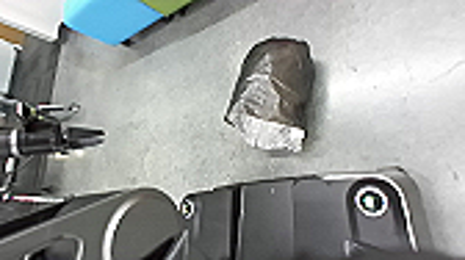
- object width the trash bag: 23.3 cm
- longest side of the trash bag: 38.2 cm
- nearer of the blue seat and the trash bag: the trash bag
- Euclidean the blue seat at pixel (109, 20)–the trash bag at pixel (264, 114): 125.1 cm
